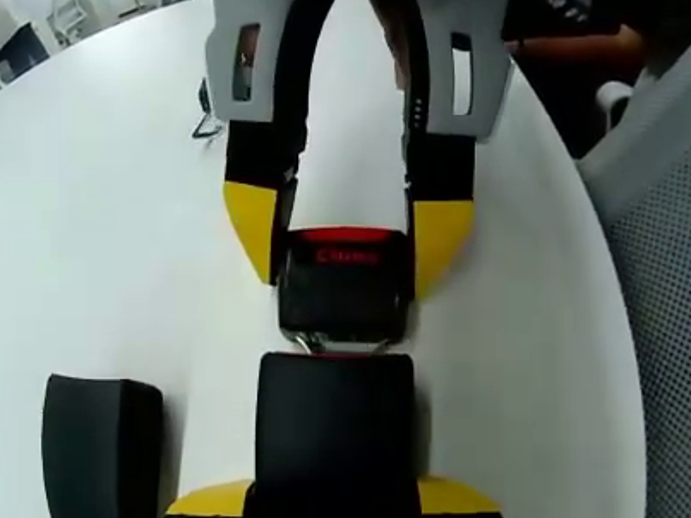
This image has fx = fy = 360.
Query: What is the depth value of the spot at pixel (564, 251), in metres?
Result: Depth: 0.17 metres.
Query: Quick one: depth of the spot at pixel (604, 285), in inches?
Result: 6 inches from the camera.
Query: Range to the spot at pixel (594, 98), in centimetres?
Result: I'd say 52 centimetres.
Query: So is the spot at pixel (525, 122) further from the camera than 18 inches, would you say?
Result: No
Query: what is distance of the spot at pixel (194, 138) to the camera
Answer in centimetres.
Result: About 22 centimetres.
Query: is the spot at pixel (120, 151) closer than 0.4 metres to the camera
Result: Yes
